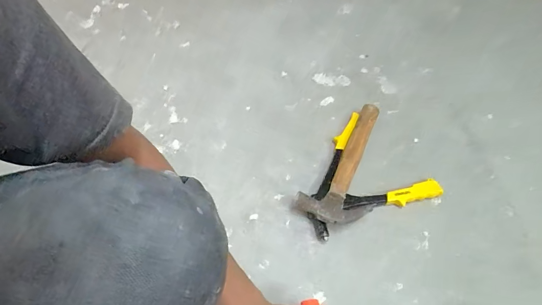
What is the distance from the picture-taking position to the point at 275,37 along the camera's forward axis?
50.90 inches

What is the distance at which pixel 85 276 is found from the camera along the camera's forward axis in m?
0.144

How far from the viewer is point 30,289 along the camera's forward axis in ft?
0.480

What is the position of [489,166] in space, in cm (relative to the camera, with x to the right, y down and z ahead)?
(43.1, 2.7, 61.2)

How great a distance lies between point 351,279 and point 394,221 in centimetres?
13.3

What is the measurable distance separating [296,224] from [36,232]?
0.450 meters

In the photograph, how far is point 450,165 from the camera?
0.618 m

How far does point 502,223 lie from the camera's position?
0.568 m

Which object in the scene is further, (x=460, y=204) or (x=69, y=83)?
(x=460, y=204)

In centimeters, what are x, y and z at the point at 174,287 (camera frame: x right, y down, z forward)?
(-5.0, 7.0, 16.1)

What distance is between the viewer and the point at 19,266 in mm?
151

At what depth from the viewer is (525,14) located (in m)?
0.814

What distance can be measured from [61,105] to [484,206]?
2.191 ft

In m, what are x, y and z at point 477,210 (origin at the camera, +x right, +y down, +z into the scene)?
(0.383, 0.107, 0.576)

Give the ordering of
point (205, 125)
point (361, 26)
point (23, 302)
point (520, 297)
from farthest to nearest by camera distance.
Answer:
point (361, 26) → point (205, 125) → point (520, 297) → point (23, 302)

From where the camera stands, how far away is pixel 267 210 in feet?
1.910

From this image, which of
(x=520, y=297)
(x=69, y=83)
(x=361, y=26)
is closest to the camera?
(x=69, y=83)

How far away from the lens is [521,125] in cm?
70.7

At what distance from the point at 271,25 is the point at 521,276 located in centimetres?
114.1

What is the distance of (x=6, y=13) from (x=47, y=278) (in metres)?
0.149

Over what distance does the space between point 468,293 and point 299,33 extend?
97.3cm

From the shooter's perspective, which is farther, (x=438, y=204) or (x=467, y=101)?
(x=467, y=101)

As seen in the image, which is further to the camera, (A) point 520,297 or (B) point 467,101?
(B) point 467,101
